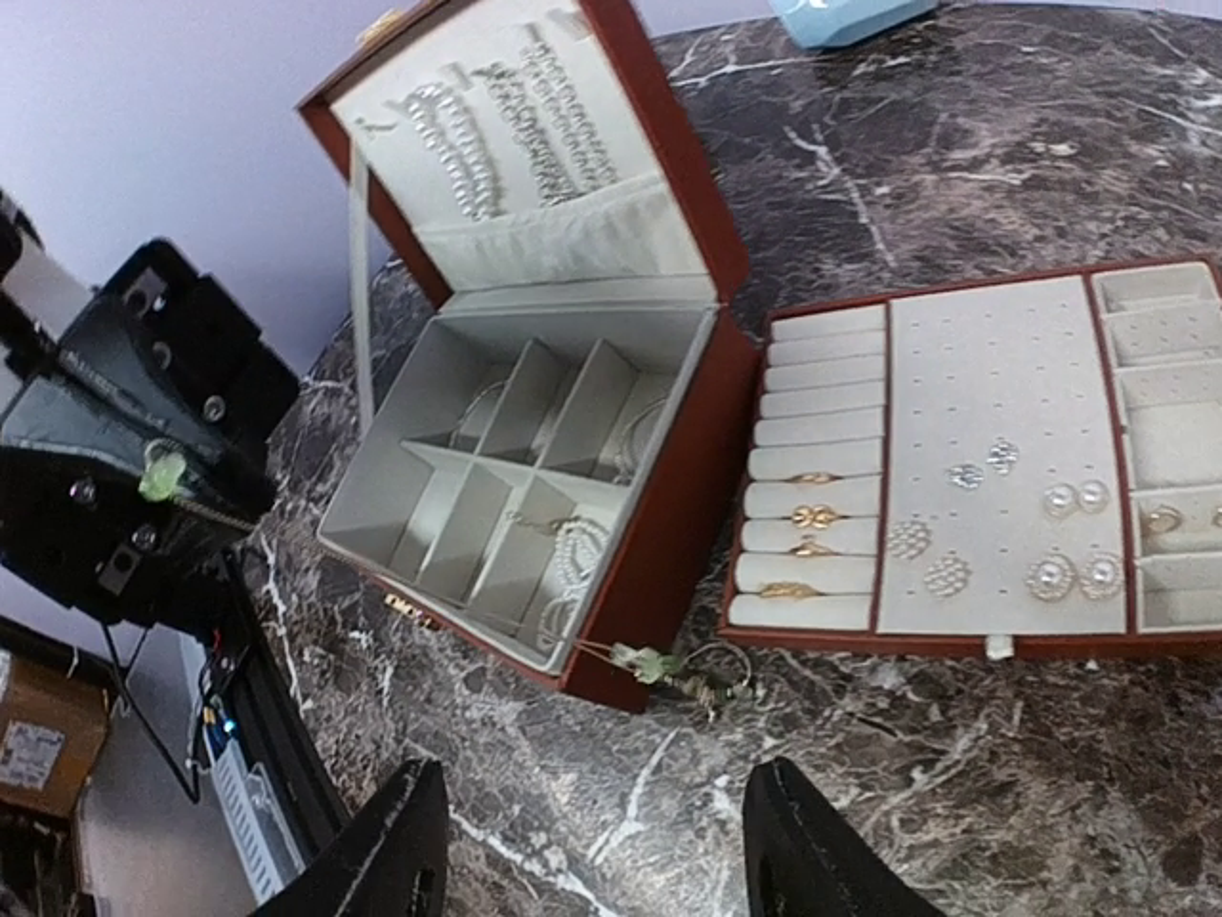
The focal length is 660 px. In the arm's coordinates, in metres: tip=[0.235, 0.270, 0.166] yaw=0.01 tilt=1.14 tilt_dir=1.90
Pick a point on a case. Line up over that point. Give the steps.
Case: at (986, 476)
Going straight down, the gripper lands at: (842, 807)
Error right in the picture ≈ 0.078 m
Error up in the picture ≈ 0.101 m
Picture right, in the arm's axes = (cos(yaw), sin(yaw)) = (cos(0.01), sin(0.01)) = (1.000, 0.010)
Picture up, in the arm's axes = (-sin(yaw), cos(yaw)) = (-0.010, 1.000)
Move = error right × picture right + error up × picture up = 0.078 × (1.000, 0.010) + 0.101 × (-0.010, 1.000) = (0.077, 0.102) m
New position = tip + move = (0.235, 0.270) + (0.077, 0.102) = (0.312, 0.372) m
Length of the move = √(0.077² + 0.102²) = 0.128 m
Lined up before moving (within 0.02 m)? 0.128 ≥ 0.02, so no
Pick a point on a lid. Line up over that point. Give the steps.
Lid: at (520, 128)
Going straight down, the gripper lands at: (842, 807)
Error right in the picture ≈ -0.050 m
Error up in the picture ≈ 0.275 m
Picture right, in the arm's axes = (cos(yaw), sin(yaw)) = (cos(0.01), sin(0.01)) = (1.000, 0.010)
Picture up, in the arm's axes = (-sin(yaw), cos(yaw)) = (-0.010, 1.000)
Move = error right × picture right + error up × picture up = -0.050 × (1.000, 0.010) + 0.275 × (-0.010, 1.000) = (-0.053, 0.275) m
New position = tip + move = (0.235, 0.270) + (-0.053, 0.275) = (0.182, 0.545) m
Length of the move = √((-0.053)² + 0.275²) = 0.280 m
Lined up before moving (within 0.02 m)? 0.280 ≥ 0.02, so no
